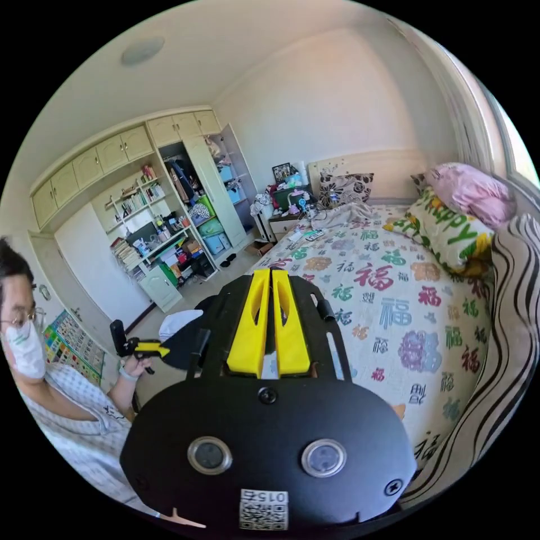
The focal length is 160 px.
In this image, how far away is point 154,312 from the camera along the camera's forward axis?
6.959 feet

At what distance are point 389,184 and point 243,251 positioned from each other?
7.437ft

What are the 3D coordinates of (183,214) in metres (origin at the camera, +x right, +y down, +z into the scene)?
(-1.247, -0.858, 2.039)

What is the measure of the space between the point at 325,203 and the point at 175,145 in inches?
88.79

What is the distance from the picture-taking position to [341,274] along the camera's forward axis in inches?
30.15

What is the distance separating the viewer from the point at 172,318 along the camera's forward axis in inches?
28.90

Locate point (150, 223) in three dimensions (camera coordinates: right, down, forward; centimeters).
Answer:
(-174.7, -73.2, 189.1)

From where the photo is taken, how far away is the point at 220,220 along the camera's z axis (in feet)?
7.78

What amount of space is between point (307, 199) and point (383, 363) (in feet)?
5.92

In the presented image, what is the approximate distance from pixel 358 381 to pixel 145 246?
253.6 cm

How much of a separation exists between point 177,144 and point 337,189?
2286 mm

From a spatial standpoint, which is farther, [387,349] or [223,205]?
[223,205]

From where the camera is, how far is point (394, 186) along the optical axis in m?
1.19

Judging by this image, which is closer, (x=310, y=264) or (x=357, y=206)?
(x=310, y=264)

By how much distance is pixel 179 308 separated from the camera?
199.6cm

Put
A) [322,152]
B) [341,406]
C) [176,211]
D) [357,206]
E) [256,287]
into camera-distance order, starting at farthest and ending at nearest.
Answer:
[176,211], [322,152], [357,206], [256,287], [341,406]

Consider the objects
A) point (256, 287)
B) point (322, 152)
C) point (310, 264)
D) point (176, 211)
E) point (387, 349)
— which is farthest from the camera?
point (176, 211)

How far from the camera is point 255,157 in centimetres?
208.0

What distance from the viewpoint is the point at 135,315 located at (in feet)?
6.50

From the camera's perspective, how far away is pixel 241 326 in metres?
0.07

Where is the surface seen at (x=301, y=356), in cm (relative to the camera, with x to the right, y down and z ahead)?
(1.4, 3.5, 6.1)

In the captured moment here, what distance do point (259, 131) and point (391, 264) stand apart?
2398 mm
